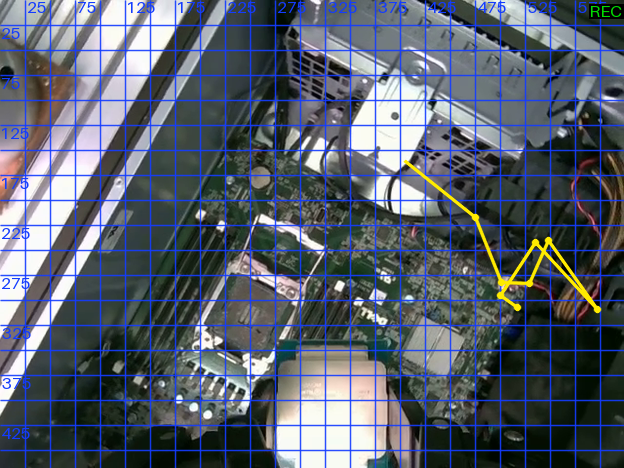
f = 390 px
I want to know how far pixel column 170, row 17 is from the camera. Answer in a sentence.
Its depth is about 15 inches.
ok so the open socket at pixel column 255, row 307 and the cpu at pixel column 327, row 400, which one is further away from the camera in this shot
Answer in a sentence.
The open socket is further away.
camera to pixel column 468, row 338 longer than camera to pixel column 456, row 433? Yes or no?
Yes
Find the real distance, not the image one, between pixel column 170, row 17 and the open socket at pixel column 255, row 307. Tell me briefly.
About 12 inches.
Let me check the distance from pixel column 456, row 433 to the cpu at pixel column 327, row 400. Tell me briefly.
Close to 2 inches.
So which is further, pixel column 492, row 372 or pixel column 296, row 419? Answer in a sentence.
It's pixel column 492, row 372.
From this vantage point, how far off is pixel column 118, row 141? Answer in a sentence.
It's roughly 8 inches from the lens.
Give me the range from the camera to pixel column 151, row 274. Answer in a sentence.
It's about 13 inches away.
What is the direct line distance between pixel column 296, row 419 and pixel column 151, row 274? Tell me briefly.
Roughly 9 inches in a straight line.
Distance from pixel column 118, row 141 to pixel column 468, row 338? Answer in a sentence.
I'd say 13 inches.
